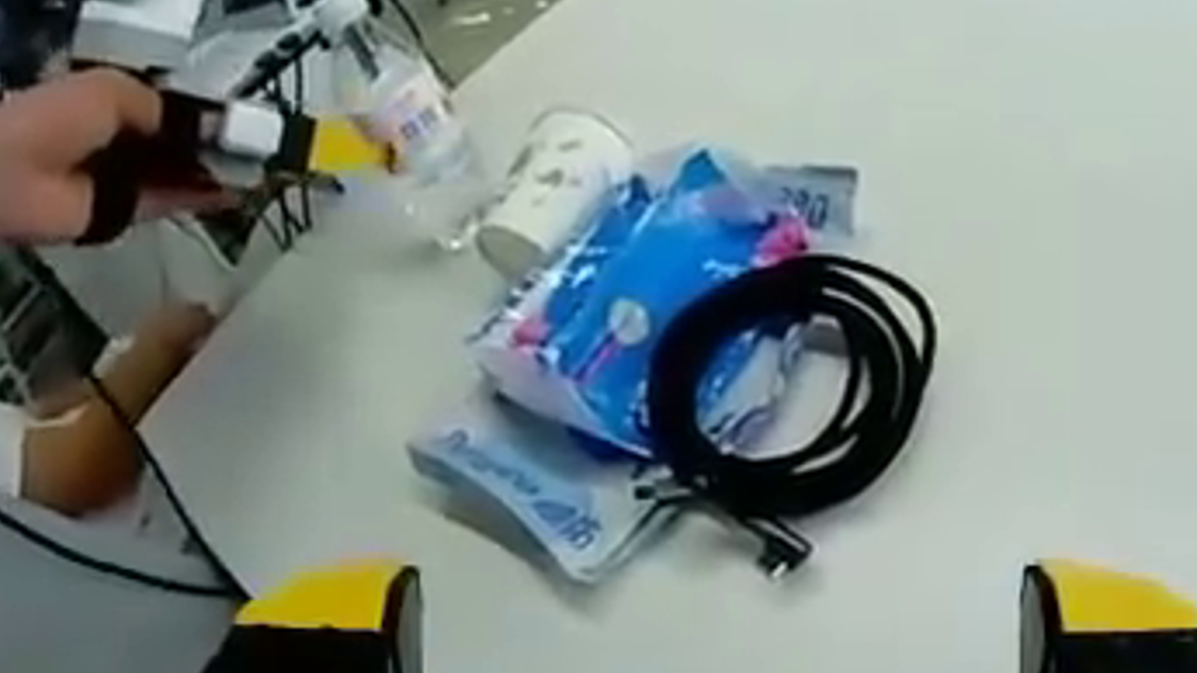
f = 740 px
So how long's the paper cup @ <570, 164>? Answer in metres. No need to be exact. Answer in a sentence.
It's about 0.10 m long.
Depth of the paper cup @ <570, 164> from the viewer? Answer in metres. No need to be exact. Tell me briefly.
Somewhere near 0.37 m.
